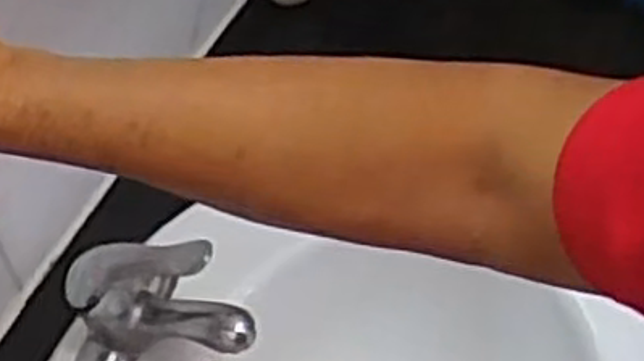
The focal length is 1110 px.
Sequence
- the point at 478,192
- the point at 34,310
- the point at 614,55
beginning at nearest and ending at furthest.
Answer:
the point at 478,192 → the point at 34,310 → the point at 614,55

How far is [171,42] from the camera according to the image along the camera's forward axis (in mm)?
1028

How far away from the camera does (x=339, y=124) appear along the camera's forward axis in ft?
1.455

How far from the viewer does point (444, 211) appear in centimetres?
44.2

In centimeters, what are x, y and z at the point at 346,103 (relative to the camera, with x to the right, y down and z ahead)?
(1.0, -3.1, 44.6)

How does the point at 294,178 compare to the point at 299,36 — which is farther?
the point at 299,36

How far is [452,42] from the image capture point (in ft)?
3.533

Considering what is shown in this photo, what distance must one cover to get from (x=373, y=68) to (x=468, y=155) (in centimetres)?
5.6

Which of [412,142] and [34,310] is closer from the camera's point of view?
[412,142]

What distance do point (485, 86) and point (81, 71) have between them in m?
0.172

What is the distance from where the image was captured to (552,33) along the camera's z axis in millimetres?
1053

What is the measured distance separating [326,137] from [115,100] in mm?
89

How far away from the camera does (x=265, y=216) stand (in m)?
0.473

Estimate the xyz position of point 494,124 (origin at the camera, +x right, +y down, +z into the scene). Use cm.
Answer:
(6.7, -2.2, 43.3)

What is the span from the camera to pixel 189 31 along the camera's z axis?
1.040 meters

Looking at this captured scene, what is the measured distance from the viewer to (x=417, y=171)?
439mm

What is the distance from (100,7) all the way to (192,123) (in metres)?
0.545

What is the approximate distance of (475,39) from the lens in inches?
42.06

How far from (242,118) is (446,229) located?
93 millimetres

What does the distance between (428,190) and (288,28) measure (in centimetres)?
64.6

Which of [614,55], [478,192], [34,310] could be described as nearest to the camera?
[478,192]

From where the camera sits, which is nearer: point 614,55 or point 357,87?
point 357,87

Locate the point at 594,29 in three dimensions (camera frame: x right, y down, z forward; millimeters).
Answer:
(257, -142, 1049)
